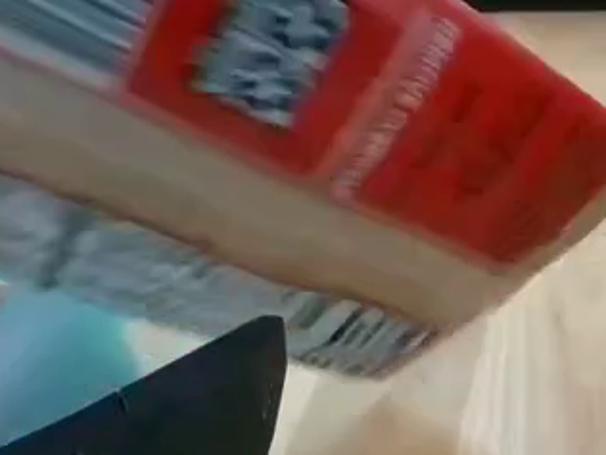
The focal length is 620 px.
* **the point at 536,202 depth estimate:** 4.7 in
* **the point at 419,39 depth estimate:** 3.9 in
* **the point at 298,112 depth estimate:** 4.2 in
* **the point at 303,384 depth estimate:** 7.8 in
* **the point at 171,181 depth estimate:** 4.5 in
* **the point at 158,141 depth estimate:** 4.3 in
